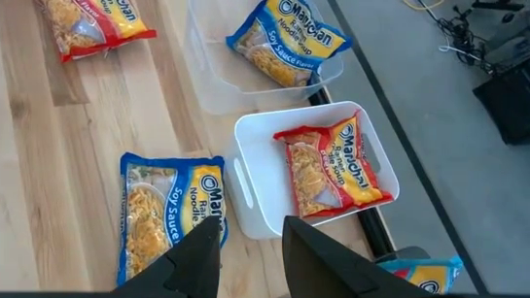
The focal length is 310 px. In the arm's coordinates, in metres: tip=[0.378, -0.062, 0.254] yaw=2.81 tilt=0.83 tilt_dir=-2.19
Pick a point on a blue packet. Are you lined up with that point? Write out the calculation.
Blue packet: pixel (286, 44)
Where the gripper would land if it went straight down: (161, 289)
Gap right in the image ≈ 0.134 m
Gap up in the image ≈ 0.316 m
Image right, in the arm's axes = (cos(yaw), sin(yaw)) = (cos(2.81), sin(2.81)) = (-0.946, 0.326)
Image up, in the arm's axes = (-sin(yaw), cos(yaw)) = (-0.326, -0.946)
Move = gap right · image right + gap up · image up = 0.134 · (-0.946, 0.326) + 0.316 · (-0.326, -0.946) = (-0.230, -0.255) m
Target = tip + move = (0.378, -0.062) + (-0.230, -0.255) = (0.148, -0.317) m
Distance to move = √((-0.230)² + (-0.255)²) = 0.343 m
Lined up (within 0.02 m)? 0.343 ≥ 0.02, so no
